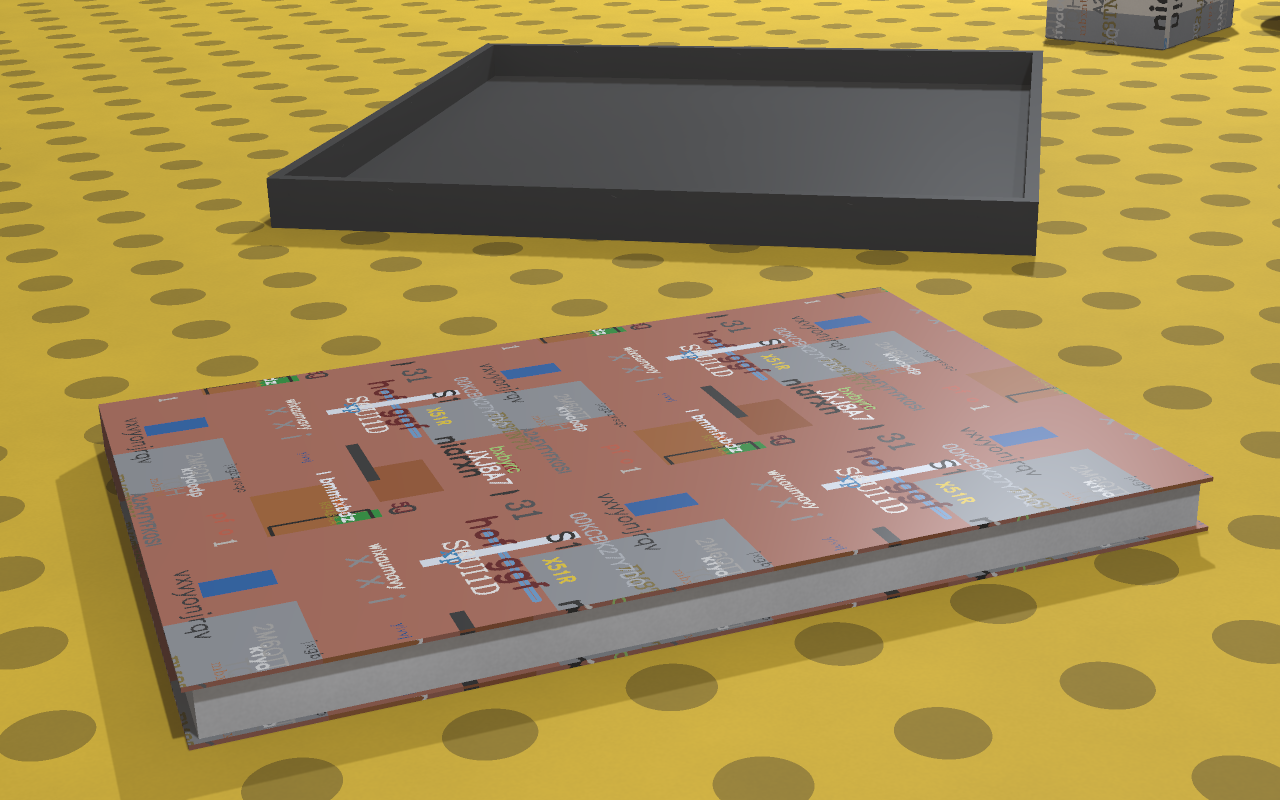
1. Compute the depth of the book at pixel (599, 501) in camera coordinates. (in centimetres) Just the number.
37.3
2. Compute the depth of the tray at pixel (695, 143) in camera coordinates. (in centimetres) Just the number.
71.9
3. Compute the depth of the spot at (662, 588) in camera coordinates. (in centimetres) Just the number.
33.5
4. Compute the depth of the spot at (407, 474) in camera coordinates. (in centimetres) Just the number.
38.9
